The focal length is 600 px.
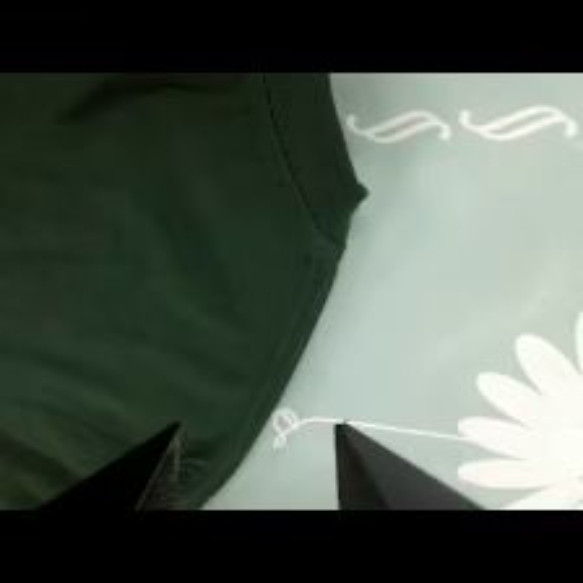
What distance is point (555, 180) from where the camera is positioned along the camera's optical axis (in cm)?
19.0

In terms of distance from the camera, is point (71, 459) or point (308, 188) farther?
point (71, 459)

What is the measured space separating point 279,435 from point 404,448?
0.06 m

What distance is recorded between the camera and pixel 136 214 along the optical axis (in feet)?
0.82

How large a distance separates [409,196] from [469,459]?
11.5 centimetres

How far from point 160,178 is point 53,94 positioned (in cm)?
5.3

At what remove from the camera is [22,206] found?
26.7 centimetres

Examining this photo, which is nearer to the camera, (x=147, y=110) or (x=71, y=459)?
(x=147, y=110)

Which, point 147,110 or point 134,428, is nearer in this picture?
point 147,110

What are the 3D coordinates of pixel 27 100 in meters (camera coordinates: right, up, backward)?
(-0.091, 0.090, -0.241)

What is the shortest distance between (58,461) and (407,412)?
19.3 cm

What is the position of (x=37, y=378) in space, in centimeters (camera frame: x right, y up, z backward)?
(-11.2, -2.9, -31.1)

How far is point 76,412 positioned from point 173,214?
0.427 feet

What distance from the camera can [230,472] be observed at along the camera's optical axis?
29.7 centimetres

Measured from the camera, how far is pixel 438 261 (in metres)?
0.21

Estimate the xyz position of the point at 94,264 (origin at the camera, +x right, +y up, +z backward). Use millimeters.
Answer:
(-71, 27, -268)

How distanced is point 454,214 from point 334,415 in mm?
103

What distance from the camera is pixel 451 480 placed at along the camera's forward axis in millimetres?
258

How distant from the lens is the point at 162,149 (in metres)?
0.23

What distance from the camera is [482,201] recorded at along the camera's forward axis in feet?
0.66

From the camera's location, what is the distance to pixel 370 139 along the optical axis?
0.20 meters
